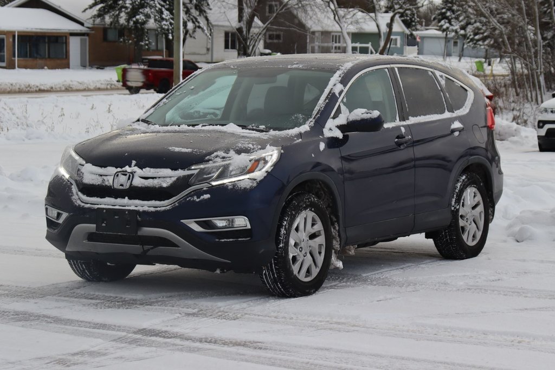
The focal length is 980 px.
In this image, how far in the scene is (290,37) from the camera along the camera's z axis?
72.9 metres

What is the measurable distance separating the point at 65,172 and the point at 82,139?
1215cm

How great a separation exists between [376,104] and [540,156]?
35.6ft

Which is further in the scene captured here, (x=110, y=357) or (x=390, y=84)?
(x=390, y=84)

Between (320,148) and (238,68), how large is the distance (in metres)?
1.50

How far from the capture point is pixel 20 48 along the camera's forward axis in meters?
61.8

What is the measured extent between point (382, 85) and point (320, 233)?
165 centimetres

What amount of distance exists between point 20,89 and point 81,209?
33891mm

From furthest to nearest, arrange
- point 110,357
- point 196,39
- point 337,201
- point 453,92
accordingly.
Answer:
point 196,39 → point 453,92 → point 337,201 → point 110,357

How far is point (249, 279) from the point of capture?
770 cm

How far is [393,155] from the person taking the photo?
7.72 m

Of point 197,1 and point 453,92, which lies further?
point 197,1

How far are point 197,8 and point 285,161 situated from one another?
187 ft

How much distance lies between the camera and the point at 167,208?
21.0 feet

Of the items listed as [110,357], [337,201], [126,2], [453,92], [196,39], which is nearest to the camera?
[110,357]

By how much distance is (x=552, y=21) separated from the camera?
30.4 metres

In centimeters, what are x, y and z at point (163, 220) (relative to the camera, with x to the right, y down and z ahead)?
(-74, 23, 639)

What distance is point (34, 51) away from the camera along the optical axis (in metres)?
62.5

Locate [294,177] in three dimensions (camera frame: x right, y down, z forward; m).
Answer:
(0.12, -0.05, 6.70)

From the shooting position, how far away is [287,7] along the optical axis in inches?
1996

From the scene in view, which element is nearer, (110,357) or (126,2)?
(110,357)

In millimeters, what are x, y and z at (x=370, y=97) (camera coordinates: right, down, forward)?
(747, -706, 7879)

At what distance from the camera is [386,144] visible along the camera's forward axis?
25.2ft
